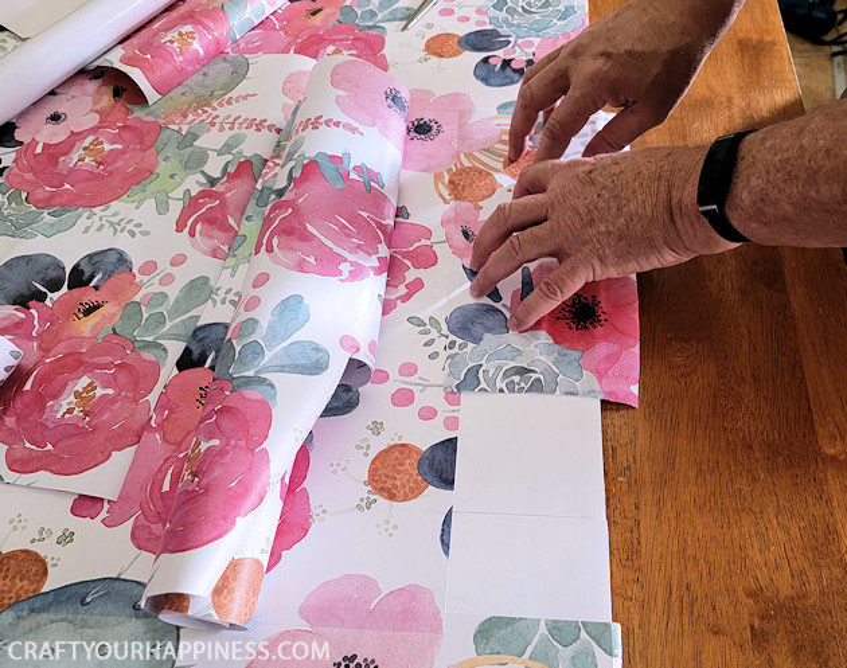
the rolled wallpaper roll located at (285, 343) width (real) (cm): 10.6
the wristwatch located at (719, 184) width (real) (cm): 2.2
longest extent of the wristwatch located at (719, 184) (cm): 6.6
